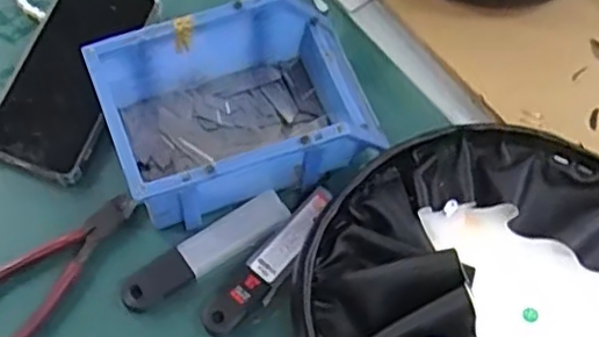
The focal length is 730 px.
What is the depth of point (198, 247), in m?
0.493
